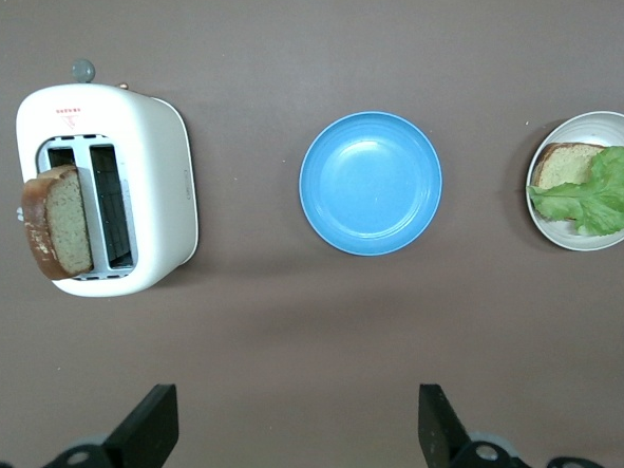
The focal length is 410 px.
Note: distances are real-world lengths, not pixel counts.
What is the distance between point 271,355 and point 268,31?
468 mm

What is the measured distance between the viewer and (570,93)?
22.42 inches

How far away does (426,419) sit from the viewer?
0.135 meters

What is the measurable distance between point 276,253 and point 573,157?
0.450m

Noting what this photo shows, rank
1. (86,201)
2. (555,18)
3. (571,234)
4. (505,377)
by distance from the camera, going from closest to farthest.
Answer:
(86,201), (555,18), (571,234), (505,377)

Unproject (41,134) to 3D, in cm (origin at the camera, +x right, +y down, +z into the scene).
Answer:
(-26.8, -9.9, 41.3)

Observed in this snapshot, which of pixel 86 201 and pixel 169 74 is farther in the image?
pixel 169 74

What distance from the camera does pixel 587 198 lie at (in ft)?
1.853

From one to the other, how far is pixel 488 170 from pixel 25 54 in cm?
65.4

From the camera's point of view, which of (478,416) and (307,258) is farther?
(478,416)

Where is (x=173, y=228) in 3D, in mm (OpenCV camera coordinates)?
(-161, -6, 483)

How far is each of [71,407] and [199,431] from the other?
0.664 ft

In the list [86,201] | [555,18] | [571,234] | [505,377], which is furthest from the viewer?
[505,377]

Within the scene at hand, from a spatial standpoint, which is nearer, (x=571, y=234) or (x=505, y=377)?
(x=571, y=234)

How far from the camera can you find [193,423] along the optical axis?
656 mm

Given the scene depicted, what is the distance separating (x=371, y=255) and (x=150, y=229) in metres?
0.297

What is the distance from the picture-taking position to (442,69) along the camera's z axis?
0.561 metres

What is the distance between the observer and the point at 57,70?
0.557 metres

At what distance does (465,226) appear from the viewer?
0.602 meters

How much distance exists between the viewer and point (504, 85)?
56.6 cm

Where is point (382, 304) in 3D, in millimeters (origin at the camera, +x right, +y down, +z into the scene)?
(108, 108, 622)

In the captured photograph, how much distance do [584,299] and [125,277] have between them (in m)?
0.657

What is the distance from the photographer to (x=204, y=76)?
56.0 centimetres
